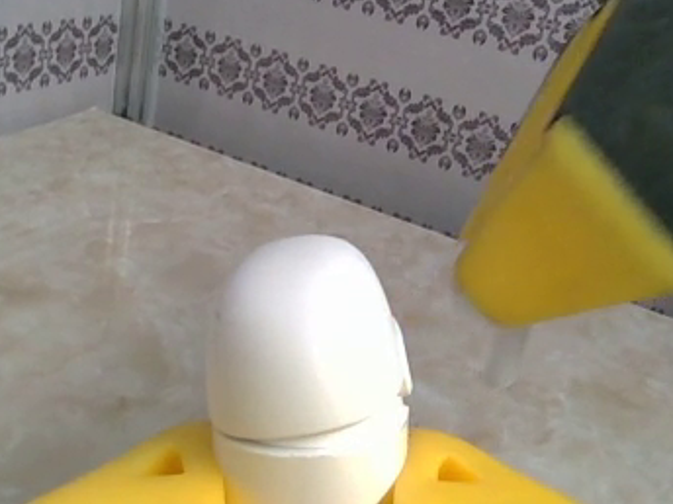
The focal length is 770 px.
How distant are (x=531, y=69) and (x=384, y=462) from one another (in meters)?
0.703

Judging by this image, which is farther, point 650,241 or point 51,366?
point 51,366

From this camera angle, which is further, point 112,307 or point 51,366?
point 112,307

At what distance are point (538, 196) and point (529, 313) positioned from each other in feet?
0.077

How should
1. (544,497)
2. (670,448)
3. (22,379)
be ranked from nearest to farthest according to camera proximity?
(544,497)
(22,379)
(670,448)

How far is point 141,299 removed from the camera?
21.22 inches

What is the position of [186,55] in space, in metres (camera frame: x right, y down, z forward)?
(-0.175, -0.230, 0.880)

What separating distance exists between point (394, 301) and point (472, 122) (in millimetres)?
250

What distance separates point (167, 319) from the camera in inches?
20.70

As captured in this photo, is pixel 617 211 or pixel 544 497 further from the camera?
pixel 617 211

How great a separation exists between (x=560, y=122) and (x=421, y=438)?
0.208 feet

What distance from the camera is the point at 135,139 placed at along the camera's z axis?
0.808 m

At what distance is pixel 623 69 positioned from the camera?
0.124 m

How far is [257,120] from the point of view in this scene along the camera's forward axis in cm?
87.1

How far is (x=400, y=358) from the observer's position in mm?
84

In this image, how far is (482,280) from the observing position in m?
0.144

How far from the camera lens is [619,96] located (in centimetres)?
12.5

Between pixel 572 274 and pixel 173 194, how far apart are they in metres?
0.603

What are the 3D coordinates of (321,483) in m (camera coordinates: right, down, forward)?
(-0.001, 0.022, 0.075)

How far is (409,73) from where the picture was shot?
77.9 centimetres

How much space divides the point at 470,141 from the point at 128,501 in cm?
73.4

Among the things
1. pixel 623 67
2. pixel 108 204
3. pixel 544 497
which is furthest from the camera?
pixel 108 204

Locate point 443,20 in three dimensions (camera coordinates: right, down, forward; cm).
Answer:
(10.5, -22.8, 74.6)
